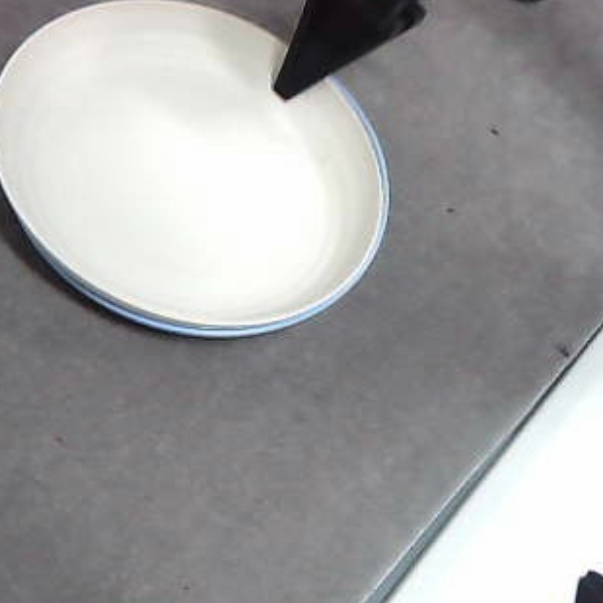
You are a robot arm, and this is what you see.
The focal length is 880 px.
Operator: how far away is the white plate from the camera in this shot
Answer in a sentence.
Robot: The depth is 18.5in.
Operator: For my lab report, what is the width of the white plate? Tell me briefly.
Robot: Just about 8.1in.
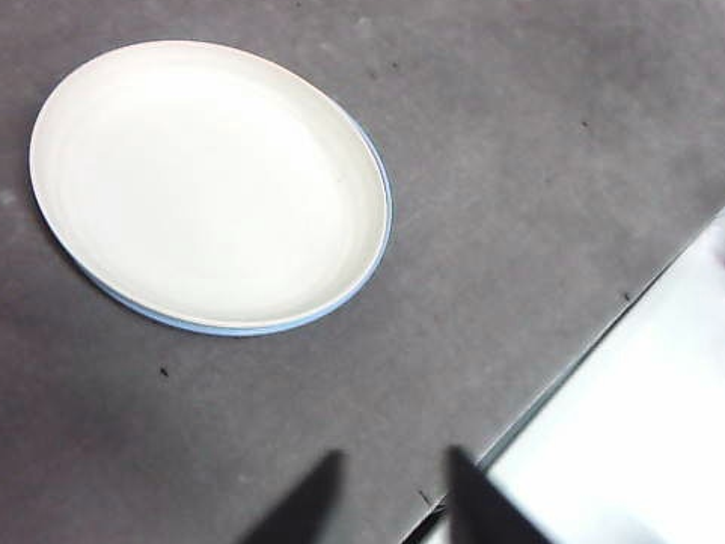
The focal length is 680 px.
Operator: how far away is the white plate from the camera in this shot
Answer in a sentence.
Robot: The depth is 16.8in.
